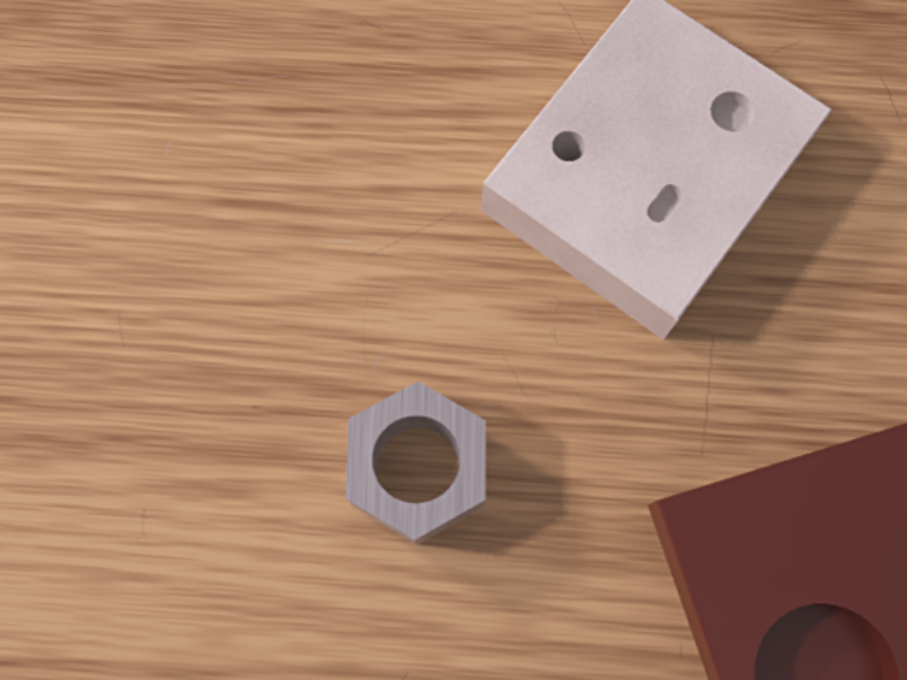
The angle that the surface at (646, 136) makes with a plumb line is 90 deg.
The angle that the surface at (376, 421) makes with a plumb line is 89 deg.
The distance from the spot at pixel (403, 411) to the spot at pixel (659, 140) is 9.3 centimeters.
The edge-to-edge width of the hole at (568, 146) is 0.8 centimeters.
